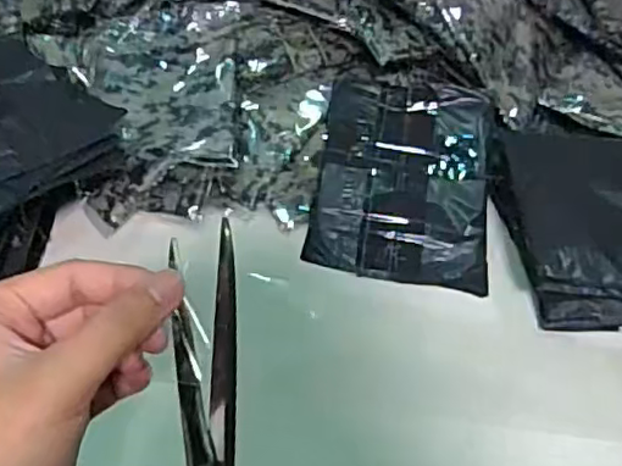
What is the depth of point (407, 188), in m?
0.553
